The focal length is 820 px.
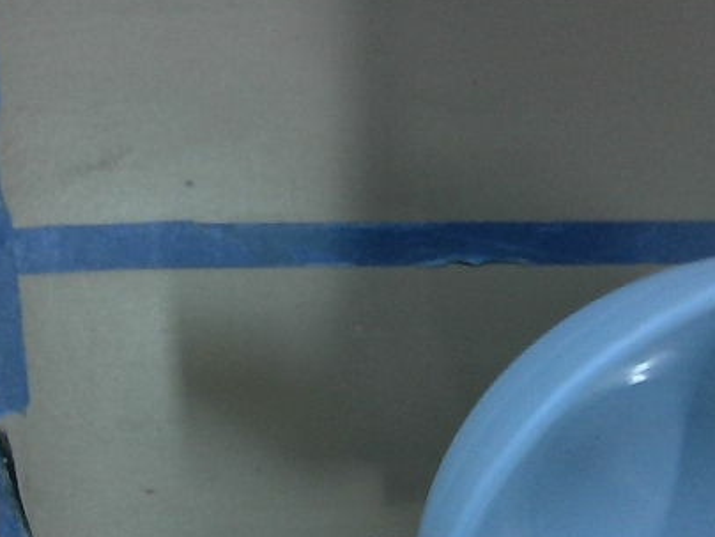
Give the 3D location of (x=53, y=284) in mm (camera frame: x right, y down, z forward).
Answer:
(-68, 4, 183)

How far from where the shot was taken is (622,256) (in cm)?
19.3

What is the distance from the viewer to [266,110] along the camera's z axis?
0.593 ft

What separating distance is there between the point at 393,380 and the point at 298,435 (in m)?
0.026

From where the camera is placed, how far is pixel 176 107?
0.587 ft

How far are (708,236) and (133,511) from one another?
5.94 inches

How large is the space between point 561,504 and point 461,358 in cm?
4.0

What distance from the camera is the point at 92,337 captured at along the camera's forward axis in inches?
7.30

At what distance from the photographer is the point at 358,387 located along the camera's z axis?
0.631 feet

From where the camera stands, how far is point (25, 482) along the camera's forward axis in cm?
19.0

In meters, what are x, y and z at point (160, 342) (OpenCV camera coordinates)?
(-0.045, 0.017, 0.187)

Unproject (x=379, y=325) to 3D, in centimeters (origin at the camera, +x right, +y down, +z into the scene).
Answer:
(0.5, 1.3, 19.0)

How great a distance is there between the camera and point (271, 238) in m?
0.185

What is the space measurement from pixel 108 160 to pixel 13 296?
0.038 meters

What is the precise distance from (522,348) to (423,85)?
6.4 cm

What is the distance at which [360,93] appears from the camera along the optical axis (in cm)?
18.2

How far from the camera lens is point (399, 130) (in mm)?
184

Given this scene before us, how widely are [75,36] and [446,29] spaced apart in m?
0.079
